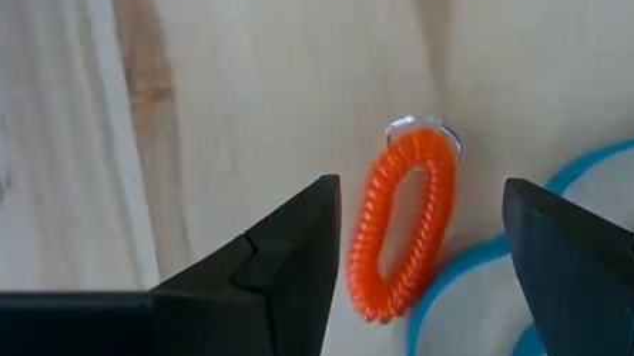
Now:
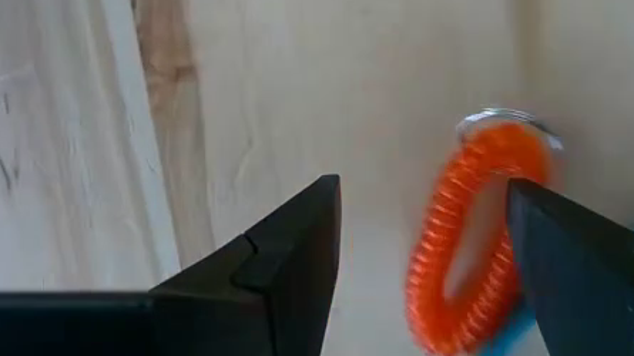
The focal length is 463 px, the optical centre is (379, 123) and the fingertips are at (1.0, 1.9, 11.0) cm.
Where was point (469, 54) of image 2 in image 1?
[392, 75]
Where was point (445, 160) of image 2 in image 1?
[376, 157]
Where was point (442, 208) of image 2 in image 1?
[375, 197]
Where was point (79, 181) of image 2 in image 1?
[67, 189]
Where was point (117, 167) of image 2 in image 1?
[102, 176]
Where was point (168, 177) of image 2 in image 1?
[148, 184]
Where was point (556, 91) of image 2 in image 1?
[459, 102]
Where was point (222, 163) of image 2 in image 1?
[195, 169]
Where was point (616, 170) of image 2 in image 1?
[506, 162]
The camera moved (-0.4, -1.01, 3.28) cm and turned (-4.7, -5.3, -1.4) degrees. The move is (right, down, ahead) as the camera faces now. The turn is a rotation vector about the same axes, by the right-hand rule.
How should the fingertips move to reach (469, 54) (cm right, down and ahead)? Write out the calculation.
Same point in image 1: (392, 75)
Lens distortion: small
With the camera's turn undone = (392, 75) rotated by (4.7, 5.3, 1.4) degrees = (437, 37)
Disparity in x = 437 - 469 = -32 px
Pixels from centre = 437 - 379 = 58 px
Depth = (focal length * move right - pixels from centre * move ahead) / disparity = (463 * (-0.4) - 58 * 3.28) / (-32) = (-185.2 - 190.24) / (-32) = -375.44 / (-32) = 11.7 cm
Right of the camera = (x - centre x) * depth / focal length = (469 - 379) * 11.7 / 463 = 2.3 cm
Down from the camera = (y - centre y) * depth / focal length = (54 - 123) * 11.7 / 463 = -1.7 cm
Offset = (right, down, depth) - fingertips = (2.3, -1.7, 11.7) - (1.0, 1.9, 11.0) = (1.3, -3.6, 0.7) cm
Between the fingers? no
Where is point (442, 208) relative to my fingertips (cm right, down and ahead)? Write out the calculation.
Same point in image 1: (375, 197)
Lens distortion: small
With the camera's turn undone = (375, 197) rotated by (4.7, 5.3, 1.4) degrees = (416, 159)
Disparity in y = 159 - 208 = -49 px
Pixels from centre = 159 - 123 = 36 px
Depth = (focal length * move down - pixels from centre * move ahead) / disparity = (463 * (-1.01) - 36 * 3.28) / (-49) = (-467.63 - 118.08) / (-49) = -585.71 / (-49) = 12.0 cm
Right of the camera = (x - centre x) * depth / focal length = (442 - 379) * 12.0 / 463 = 1.6 cm
Down from the camera = (y - centre y) * depth / focal length = (208 - 123) * 12.0 / 463 = 2.2 cm
Offset = (right, down, depth) - fingertips = (1.6, 2.2, 12.0) - (1.0, 1.9, 11.0) = (0.6, 0.3, 1.0) cm
Between the fingers? maybe
